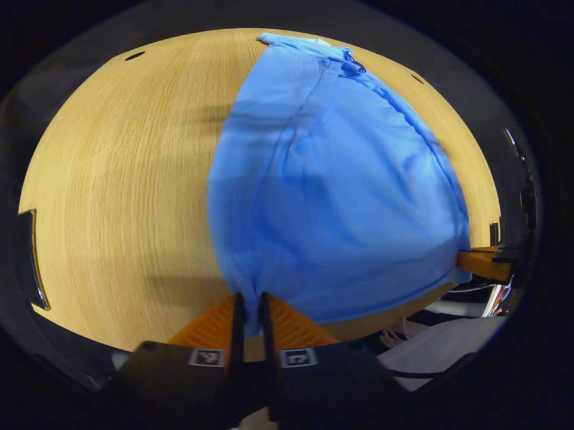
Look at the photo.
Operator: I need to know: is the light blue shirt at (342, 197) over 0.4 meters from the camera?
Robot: no
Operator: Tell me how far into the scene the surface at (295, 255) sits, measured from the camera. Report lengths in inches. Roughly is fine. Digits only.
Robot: 6
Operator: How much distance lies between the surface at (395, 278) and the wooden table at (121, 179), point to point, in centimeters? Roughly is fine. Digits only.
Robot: 30
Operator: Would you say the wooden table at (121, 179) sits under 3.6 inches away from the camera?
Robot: no
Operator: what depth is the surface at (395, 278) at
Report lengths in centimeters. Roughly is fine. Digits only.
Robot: 18
